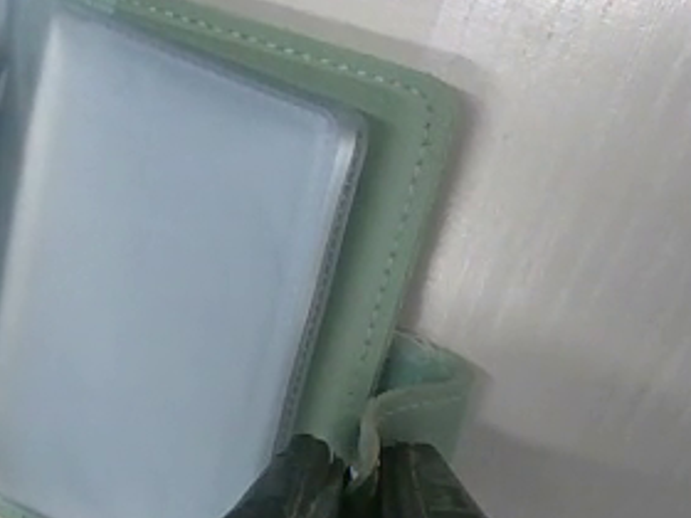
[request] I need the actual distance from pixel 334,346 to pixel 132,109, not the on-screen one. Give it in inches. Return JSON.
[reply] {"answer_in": 2.0}
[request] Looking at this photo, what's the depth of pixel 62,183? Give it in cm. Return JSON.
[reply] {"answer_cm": 16.3}
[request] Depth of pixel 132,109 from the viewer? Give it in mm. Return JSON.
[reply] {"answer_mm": 158}
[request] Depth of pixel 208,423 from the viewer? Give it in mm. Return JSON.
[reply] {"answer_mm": 164}
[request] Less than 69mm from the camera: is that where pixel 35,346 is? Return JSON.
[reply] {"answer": false}
